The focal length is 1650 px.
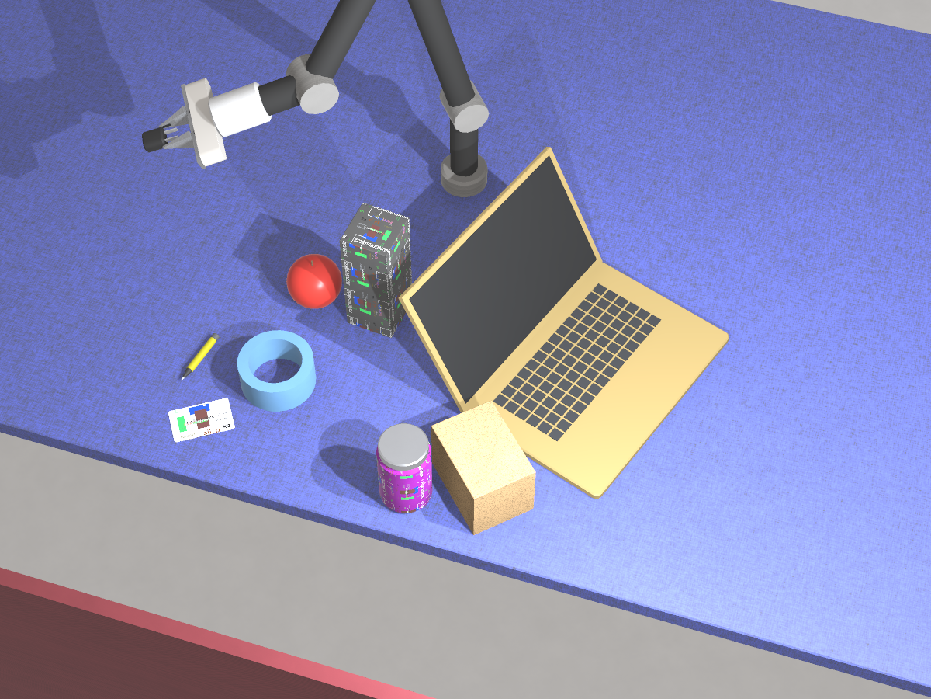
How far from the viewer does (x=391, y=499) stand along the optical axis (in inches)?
87.00

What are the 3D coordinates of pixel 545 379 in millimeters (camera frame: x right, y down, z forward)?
(113, 43, 2350)

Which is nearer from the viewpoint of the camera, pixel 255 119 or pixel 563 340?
pixel 255 119

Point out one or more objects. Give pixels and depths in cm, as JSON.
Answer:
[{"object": "pen", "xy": [201, 355], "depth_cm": 237.7}, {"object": "jar", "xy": [404, 467], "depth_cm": 214.0}]

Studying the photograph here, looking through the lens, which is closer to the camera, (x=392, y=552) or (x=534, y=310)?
(x=534, y=310)

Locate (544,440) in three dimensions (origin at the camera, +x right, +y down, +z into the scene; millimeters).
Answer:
(109, 126, 2289)

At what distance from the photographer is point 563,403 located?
2325 millimetres

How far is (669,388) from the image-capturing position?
2340 mm

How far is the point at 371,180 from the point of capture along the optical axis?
2.584 m

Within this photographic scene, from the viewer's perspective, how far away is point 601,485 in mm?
2248

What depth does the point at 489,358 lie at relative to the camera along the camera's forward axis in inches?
91.97

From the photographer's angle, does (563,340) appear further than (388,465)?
Yes

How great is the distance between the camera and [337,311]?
2436mm

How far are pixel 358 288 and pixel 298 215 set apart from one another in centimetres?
25.7

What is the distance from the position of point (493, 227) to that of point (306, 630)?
40.82 inches

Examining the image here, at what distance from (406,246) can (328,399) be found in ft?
0.799

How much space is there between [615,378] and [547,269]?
0.621ft

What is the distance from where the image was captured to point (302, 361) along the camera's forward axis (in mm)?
2350
